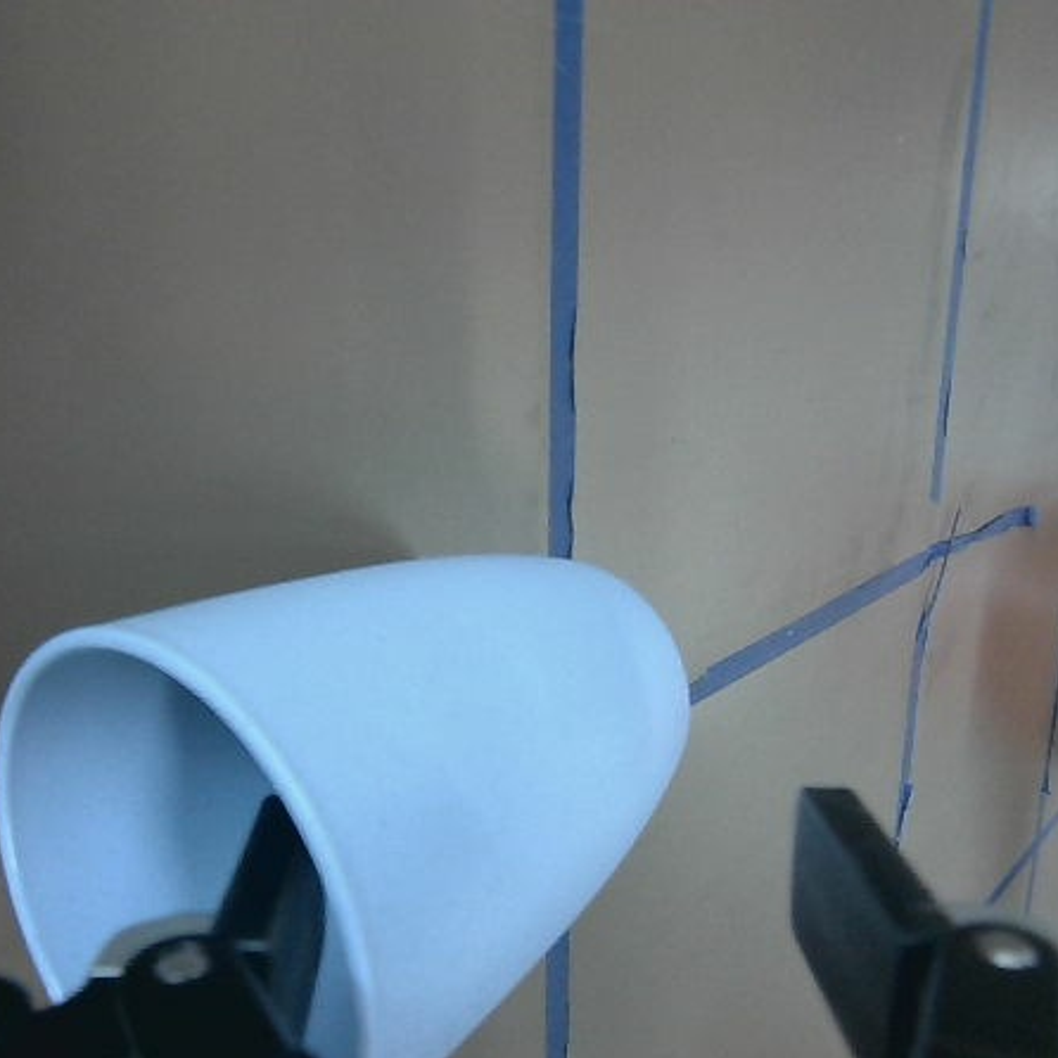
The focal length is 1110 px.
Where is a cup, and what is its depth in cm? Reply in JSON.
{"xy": [466, 724], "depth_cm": 15.7}
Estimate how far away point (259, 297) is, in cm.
19.1
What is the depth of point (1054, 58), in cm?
45.5
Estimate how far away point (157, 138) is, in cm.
17.2
